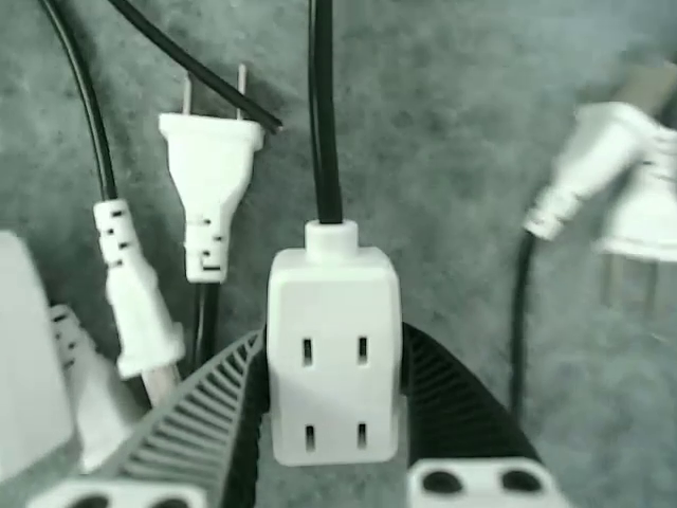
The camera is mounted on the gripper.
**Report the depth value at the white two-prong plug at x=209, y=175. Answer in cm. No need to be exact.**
11 cm

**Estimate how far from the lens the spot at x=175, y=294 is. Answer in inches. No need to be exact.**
5 in

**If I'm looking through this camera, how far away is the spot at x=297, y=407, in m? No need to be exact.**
0.10 m

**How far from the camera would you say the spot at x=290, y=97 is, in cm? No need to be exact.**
11 cm

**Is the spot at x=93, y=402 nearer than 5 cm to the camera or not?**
no

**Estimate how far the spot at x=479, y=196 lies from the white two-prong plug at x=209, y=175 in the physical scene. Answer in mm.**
68 mm

